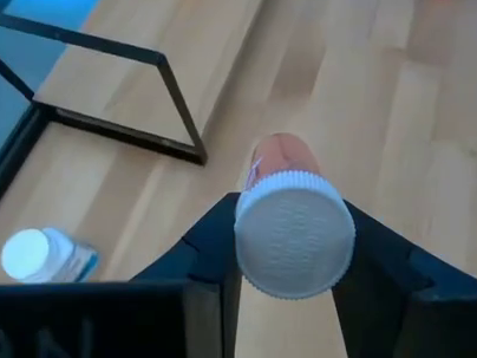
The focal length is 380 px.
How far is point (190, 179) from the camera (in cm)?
41.3
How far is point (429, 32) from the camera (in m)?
0.480
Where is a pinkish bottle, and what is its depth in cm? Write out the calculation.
Position in the image: (285, 226)
Edge pixels: (236, 215), (350, 215)
Apparent span = 350 - 236 = 114 px
Actual span ≈ 2.4 cm
Distance from the camera = focal length · actual span / apparent span = 380 · 2.4 / 114 = 8.0 cm
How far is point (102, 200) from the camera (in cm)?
40.8
